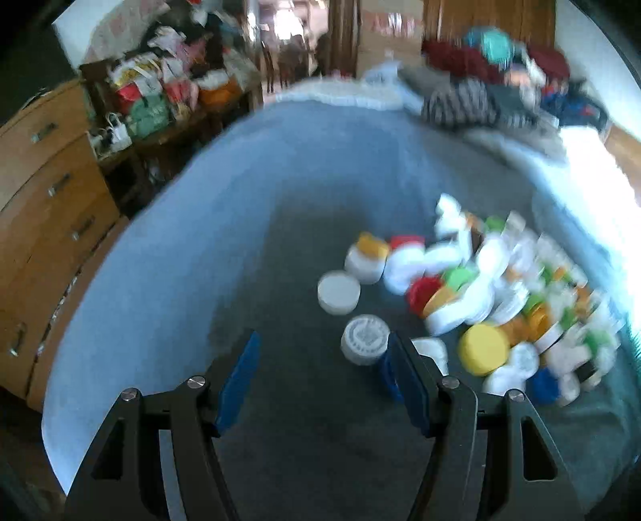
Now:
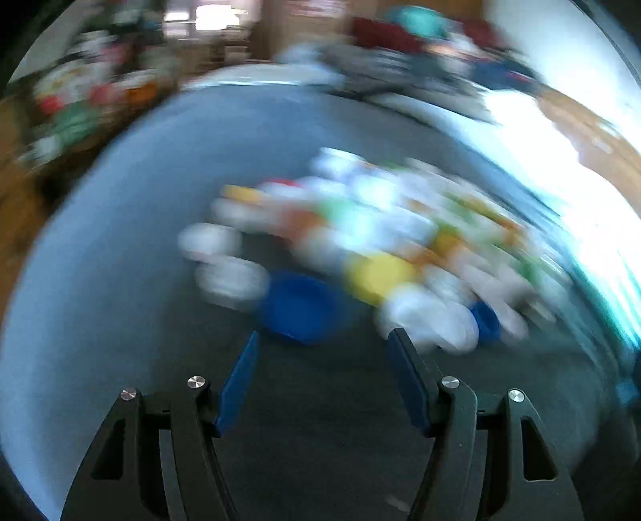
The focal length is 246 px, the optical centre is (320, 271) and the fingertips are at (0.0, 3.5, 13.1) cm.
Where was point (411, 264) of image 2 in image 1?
[508, 336]
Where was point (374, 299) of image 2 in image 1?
[481, 373]
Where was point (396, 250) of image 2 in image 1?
[499, 323]
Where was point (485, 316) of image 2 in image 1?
[548, 384]
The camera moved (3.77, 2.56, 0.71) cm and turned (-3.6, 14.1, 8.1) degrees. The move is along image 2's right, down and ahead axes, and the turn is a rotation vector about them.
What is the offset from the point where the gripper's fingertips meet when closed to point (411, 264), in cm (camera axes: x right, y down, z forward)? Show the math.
In image 1: (508, 336)
Lens distortion: too large to triangulate
Depth by eye ≈ 15.6 cm
Right of the camera ≈ 6.0 cm
Down from the camera ≈ -0.5 cm
Offset = (right, down, depth) − fingertips = (6.0, -0.5, 15.6) − (0.0, 3.5, 13.1) = (6.0, -4.0, 2.5) cm
Would closing now pinch that exact spot? no
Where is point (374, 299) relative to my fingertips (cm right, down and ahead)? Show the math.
In image 1: (481, 373)
Lens distortion: too large to triangulate
Depth by eye ≈ 13.9 cm
Right of the camera = (x − centre x) × depth ÷ focal length = (374 − 320) × 13.9 ÷ 246 = 3.1 cm
Down from the camera = (y − centre y) × depth ÷ focal length = (299 − 271) × 13.9 ÷ 246 = 1.6 cm
Offset = (right, down, depth) − fingertips = (3.1, 1.6, 13.9) − (0.0, 3.5, 13.1) = (3.1, -1.9, 0.8) cm
Would closing now pinch that exact spot? maybe
